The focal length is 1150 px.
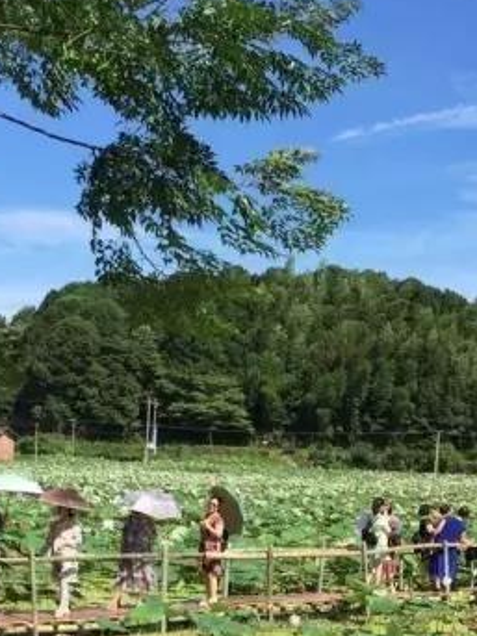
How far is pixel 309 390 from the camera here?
66.3 meters

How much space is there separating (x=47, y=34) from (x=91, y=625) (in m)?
6.00

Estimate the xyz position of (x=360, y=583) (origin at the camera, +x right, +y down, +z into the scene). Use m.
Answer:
(1.14, 2.46, 10.45)

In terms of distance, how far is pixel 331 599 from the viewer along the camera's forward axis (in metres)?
10.3

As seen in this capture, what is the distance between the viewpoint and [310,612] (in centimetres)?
1046

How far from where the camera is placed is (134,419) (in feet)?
216

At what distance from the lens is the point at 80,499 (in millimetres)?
9121

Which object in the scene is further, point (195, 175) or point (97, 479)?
point (97, 479)

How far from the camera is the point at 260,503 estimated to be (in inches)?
842

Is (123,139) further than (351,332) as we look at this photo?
No

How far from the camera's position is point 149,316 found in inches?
151

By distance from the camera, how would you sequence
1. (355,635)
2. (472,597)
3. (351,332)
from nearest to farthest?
1. (355,635)
2. (472,597)
3. (351,332)

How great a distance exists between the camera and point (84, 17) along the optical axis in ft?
11.1

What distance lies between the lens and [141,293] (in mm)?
3787

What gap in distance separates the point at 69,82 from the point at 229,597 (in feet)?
22.8

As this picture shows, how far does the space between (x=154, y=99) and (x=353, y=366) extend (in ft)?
209

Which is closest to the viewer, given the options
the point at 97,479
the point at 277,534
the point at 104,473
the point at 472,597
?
the point at 472,597

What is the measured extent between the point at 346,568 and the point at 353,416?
53136 mm

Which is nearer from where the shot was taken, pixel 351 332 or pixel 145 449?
pixel 145 449

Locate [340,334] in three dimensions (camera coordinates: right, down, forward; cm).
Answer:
(623, 108, 7015)

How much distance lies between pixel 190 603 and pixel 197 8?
6645mm

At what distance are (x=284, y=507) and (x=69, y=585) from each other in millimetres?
11243

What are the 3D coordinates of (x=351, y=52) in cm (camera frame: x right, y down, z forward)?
(38, -86, 391)
